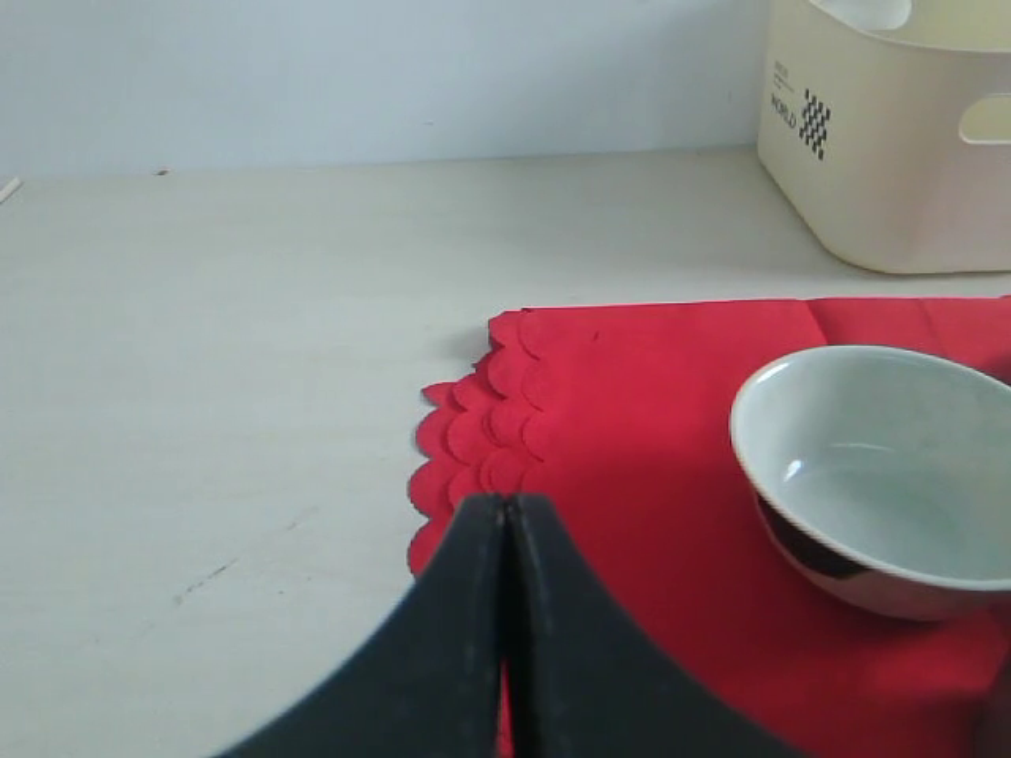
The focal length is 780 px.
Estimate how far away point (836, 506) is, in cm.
32.4
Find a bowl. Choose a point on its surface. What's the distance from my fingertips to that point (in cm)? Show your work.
Where the fingertips would meet: pixel (513, 551), depth ≈ 12.0 cm
Bowl: pixel (885, 476), depth ≈ 32.6 cm
Ahead = object depth − fingertip depth = 32.6 − 12.0 = 20.6 cm
Right of the fingertips ≈ 15.7 cm
Down from the fingertips ≈ 2.3 cm
Distance = √(ahead² + right² + down²) = √(20.6² + 15.7² + 2.3²) = 26.0 cm
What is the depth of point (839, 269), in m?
0.505
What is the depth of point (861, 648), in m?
0.273
